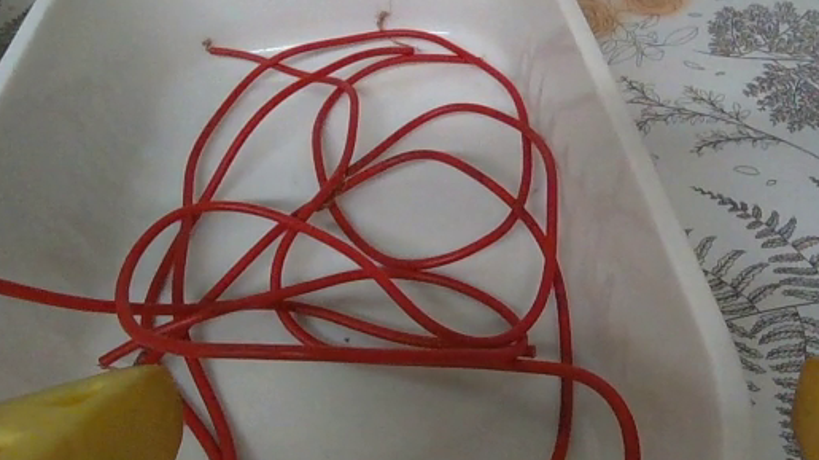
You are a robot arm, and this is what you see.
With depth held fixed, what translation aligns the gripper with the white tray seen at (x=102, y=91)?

It needs 13.3 cm to the left and 0.1 cm up.

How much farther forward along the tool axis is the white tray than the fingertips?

Looks like 13.8 cm.

